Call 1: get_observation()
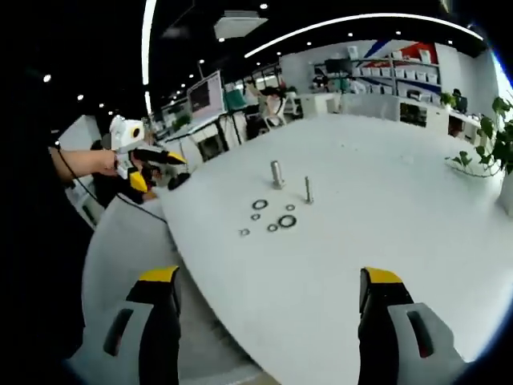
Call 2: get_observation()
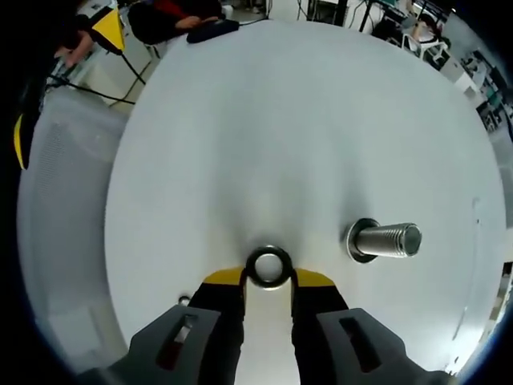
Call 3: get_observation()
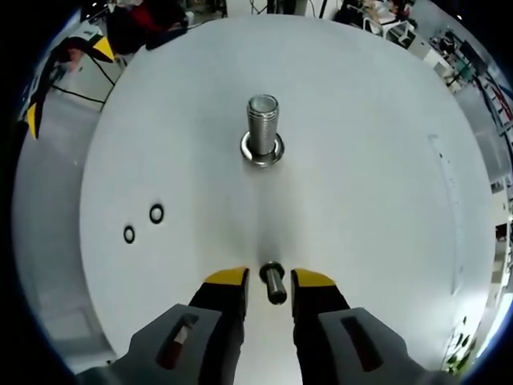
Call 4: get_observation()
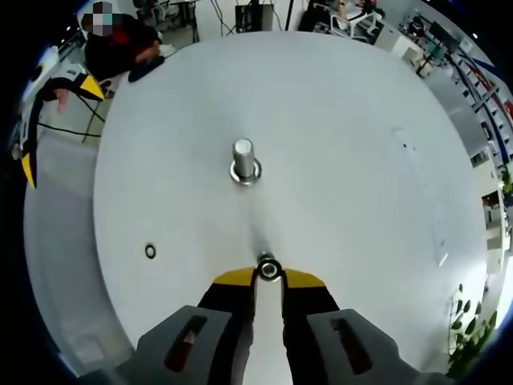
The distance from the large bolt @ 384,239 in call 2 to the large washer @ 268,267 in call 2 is nine centimetres.
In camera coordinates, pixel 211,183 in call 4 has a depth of twenty centimetres.
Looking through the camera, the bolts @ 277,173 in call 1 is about thirty-six centimetres away.
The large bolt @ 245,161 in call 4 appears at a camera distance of fifteen centimetres.
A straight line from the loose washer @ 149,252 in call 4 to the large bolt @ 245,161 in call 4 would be seventeen centimetres long.
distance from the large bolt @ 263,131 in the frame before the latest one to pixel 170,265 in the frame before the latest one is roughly fourteen centimetres
